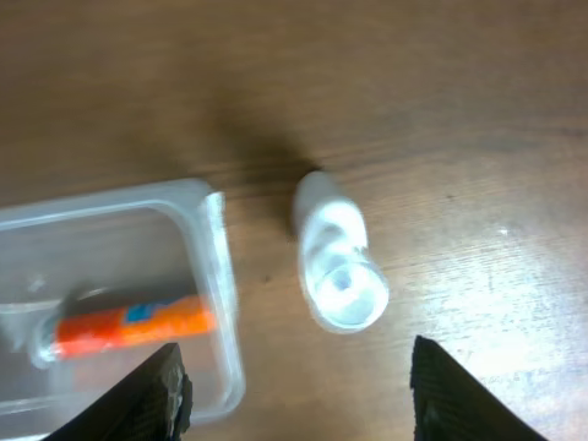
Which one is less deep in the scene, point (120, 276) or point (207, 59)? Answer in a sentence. Of point (120, 276) and point (207, 59), the camera is closer to point (207, 59).
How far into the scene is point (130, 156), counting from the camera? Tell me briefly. The photo places point (130, 156) at a depth of 0.272 m.
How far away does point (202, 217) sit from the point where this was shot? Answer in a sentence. The estimated depth of point (202, 217) from the camera is 0.277 m.
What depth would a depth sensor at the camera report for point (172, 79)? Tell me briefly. Along the camera's viewing axis, point (172, 79) is 0.259 m out.
